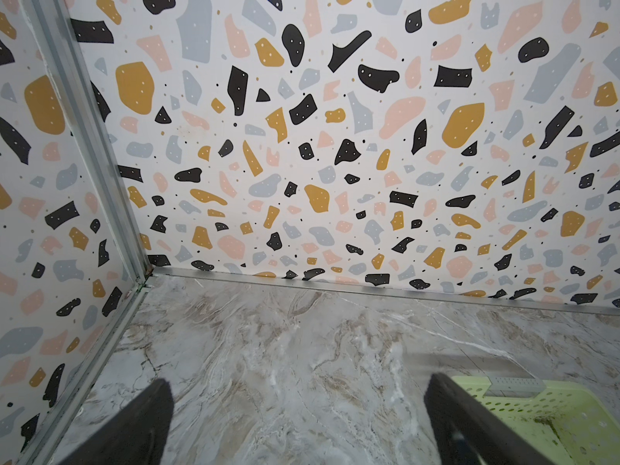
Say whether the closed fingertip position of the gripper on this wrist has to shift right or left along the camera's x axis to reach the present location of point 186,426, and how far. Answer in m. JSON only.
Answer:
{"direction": "left", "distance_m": 0.162}

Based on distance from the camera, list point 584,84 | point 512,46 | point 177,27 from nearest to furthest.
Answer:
1. point 177,27
2. point 512,46
3. point 584,84

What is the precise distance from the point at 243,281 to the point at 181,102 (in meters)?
0.327

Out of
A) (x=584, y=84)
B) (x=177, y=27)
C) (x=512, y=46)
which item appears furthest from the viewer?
(x=584, y=84)

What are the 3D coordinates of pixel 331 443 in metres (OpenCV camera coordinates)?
(0.029, 0.268, 0.345)

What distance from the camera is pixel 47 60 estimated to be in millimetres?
328

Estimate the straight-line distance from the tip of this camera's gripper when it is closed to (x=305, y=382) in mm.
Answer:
353

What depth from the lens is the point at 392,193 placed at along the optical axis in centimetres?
48.8

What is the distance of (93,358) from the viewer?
0.416m

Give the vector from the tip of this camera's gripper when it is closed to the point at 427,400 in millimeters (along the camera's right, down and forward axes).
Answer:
(48, 2, 3)

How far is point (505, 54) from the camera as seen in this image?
0.378 metres

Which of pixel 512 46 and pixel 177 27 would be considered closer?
pixel 177 27

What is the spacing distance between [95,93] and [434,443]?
679 mm

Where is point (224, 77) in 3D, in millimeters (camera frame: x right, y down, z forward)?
(-123, -206, 376)

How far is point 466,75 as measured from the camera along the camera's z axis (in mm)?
390

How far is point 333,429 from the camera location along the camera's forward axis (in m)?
0.358

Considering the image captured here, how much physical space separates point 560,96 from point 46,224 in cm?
75.6

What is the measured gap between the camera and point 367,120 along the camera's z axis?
41.8cm

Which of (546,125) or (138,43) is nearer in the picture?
(138,43)

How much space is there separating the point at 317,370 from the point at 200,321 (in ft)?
0.732

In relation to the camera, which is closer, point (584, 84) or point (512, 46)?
point (512, 46)

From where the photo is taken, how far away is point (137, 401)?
0.076 meters

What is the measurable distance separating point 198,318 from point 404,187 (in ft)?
1.424

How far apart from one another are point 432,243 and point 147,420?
0.569 meters

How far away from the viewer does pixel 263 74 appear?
14.81 inches

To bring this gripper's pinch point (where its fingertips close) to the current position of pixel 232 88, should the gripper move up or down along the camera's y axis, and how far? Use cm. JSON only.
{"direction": "up", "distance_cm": 25.0}

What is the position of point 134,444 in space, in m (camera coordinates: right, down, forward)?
(-0.048, 0.054, 0.067)
